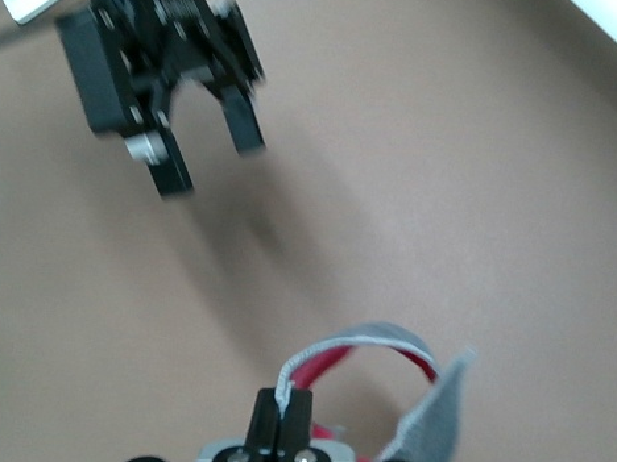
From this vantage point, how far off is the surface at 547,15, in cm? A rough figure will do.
60cm
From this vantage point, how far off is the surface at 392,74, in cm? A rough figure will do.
61cm
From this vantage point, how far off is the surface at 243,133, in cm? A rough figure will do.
44cm
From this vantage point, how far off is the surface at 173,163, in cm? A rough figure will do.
38cm
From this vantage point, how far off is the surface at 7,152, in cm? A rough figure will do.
69cm
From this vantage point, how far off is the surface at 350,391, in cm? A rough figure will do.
51cm
